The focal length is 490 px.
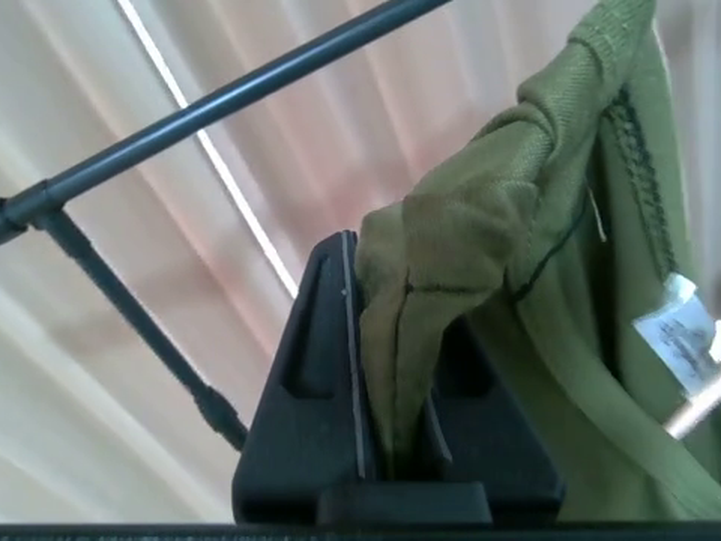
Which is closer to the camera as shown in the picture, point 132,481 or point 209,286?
point 209,286

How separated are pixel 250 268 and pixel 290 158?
0.629 ft

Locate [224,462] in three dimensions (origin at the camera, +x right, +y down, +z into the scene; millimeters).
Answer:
(-296, 415, 1042)

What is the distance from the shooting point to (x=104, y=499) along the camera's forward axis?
3.360 feet

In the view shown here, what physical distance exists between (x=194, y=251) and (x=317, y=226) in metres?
0.210

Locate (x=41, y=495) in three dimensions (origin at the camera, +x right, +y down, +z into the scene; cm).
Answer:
(-67.2, 47.3, 98.0)

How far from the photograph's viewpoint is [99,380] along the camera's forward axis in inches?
33.25

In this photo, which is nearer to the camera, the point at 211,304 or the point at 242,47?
the point at 242,47

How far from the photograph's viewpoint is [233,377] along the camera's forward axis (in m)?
0.921

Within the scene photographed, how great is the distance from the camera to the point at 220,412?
0.541 metres

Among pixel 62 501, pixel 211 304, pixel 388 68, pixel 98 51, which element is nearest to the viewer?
pixel 98 51

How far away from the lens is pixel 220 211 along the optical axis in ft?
2.411

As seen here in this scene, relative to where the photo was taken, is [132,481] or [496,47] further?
[132,481]

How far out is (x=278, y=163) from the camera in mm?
744

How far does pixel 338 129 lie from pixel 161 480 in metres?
0.851

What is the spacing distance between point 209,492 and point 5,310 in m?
0.590

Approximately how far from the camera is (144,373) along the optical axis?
876 millimetres

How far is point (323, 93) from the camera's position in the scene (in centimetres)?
68.9

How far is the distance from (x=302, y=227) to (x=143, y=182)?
0.256m

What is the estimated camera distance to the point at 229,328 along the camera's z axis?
34.76 inches

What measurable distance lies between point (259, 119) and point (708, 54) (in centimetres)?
73.8

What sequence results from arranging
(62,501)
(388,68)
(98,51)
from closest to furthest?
(98,51)
(388,68)
(62,501)

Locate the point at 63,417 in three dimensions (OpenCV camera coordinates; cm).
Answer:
(-56.9, 28.1, 89.8)
